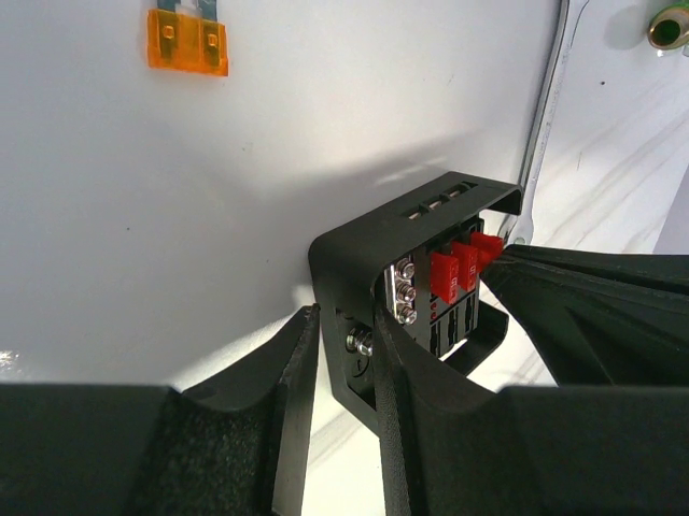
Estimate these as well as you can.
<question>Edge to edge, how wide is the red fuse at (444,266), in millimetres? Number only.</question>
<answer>10</answer>
